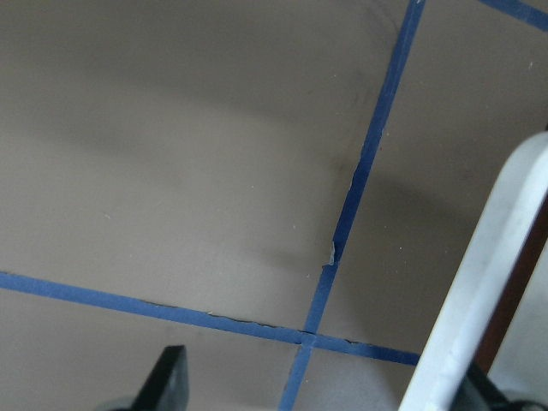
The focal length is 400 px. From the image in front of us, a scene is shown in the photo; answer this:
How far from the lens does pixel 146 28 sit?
0.703 feet

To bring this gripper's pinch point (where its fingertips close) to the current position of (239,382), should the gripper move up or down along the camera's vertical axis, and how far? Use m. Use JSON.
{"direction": "down", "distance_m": 0.062}

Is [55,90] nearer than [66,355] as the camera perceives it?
Yes

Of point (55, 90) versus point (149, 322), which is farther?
point (149, 322)

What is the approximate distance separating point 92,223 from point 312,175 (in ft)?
0.438

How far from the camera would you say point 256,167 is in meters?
0.240

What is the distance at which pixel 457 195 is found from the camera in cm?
26.8

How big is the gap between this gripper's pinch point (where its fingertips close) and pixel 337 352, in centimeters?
13.0

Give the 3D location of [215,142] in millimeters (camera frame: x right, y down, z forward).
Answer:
(-37, -36, 233)

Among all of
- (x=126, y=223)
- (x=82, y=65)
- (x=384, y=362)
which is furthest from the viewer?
(x=384, y=362)

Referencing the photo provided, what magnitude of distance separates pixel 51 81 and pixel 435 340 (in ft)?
0.731

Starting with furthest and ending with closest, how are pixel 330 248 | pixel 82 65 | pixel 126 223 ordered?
pixel 330 248 → pixel 126 223 → pixel 82 65

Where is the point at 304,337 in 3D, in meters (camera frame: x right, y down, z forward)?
(0.017, 0.092, 0.270)

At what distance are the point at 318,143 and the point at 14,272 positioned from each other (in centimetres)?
19.5

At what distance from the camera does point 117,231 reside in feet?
0.767

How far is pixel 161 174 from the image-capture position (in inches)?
9.11

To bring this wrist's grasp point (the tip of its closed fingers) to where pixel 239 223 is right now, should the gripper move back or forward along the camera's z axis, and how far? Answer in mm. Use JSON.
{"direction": "forward", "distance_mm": 86}

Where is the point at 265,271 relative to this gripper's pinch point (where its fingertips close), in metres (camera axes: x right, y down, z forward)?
(-0.019, -0.016, 0.096)

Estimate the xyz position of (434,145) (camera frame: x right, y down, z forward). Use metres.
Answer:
(0.101, -0.038, 0.258)

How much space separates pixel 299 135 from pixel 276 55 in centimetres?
4.8

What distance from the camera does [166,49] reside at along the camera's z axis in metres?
0.218

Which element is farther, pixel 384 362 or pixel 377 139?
pixel 384 362

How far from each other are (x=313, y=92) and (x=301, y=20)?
41mm

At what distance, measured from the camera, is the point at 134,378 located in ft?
0.836

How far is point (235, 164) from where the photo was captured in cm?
23.8

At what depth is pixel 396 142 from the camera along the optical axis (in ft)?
0.830

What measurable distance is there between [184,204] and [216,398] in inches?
5.36
